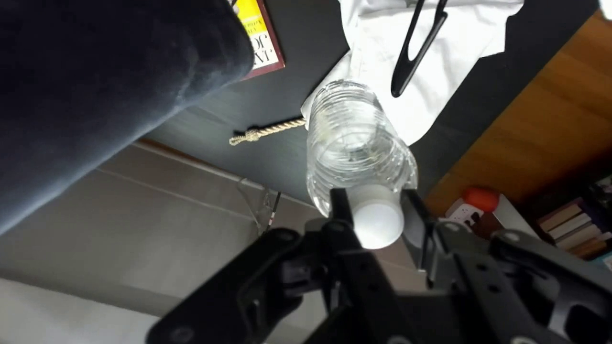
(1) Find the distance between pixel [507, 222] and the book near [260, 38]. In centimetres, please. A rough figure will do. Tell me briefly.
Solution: From pixel [507, 222] to the book near [260, 38] it is 137 centimetres.
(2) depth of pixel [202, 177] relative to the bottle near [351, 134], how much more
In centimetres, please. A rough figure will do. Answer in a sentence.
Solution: The depth of pixel [202, 177] minus the depth of the bottle near [351, 134] comes out to 94 centimetres.
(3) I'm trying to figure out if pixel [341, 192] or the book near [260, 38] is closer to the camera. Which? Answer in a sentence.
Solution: Measured from the camera, the closer of pixel [341, 192] and the book near [260, 38] is pixel [341, 192].
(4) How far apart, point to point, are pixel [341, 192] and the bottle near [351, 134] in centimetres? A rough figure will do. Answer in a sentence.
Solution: As the crow flies, pixel [341, 192] to the bottle near [351, 134] is 5 centimetres.
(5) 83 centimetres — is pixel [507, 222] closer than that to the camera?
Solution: nope
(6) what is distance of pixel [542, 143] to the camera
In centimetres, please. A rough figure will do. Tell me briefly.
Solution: Along the camera's viewing axis, pixel [542, 143] is 131 centimetres out.
